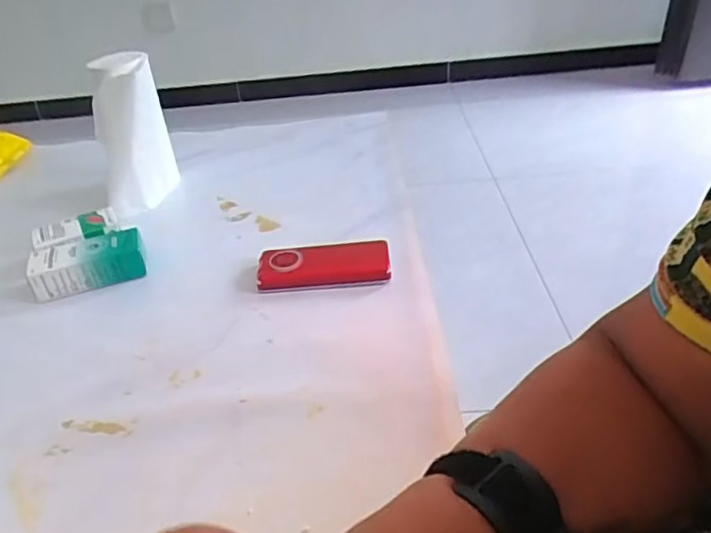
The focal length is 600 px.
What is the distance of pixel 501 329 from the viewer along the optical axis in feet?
3.344

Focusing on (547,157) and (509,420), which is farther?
(547,157)

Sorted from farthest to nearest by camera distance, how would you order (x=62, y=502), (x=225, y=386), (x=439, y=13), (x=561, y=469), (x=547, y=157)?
1. (x=547, y=157)
2. (x=439, y=13)
3. (x=225, y=386)
4. (x=62, y=502)
5. (x=561, y=469)

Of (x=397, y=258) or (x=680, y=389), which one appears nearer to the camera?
(x=680, y=389)

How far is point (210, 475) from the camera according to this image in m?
0.391

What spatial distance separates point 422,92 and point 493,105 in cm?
14.9

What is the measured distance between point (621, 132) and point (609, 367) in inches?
42.98

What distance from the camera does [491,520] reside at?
0.867 ft

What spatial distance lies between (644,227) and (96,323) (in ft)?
3.394

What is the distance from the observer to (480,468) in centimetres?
28.1

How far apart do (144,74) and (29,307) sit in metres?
0.240

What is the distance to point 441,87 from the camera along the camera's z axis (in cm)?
128.2

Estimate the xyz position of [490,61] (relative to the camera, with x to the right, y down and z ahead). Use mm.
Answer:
(275, -420, 1242)

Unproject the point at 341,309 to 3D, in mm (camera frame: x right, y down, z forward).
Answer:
(-12, 36, 511)

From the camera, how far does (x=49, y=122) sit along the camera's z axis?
4.270 feet

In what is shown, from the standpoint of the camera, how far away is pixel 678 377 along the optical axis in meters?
0.302

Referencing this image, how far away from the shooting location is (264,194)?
67.3cm

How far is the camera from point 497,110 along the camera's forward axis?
1.253 m

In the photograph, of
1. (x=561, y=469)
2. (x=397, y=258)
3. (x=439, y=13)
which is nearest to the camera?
(x=561, y=469)

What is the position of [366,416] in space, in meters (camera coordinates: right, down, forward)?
(0.007, 0.105, 0.422)

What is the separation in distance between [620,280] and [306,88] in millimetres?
720

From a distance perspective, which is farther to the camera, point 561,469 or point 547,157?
point 547,157

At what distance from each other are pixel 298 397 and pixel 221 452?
0.221 ft
